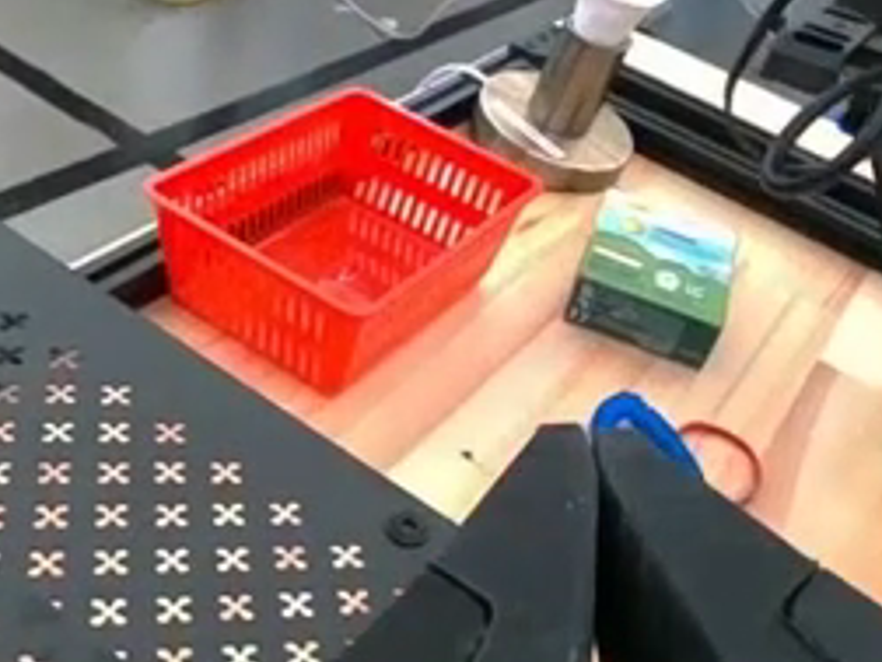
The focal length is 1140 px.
Can you estimate how wide the red basket @ (334, 225) actually is?
123 millimetres

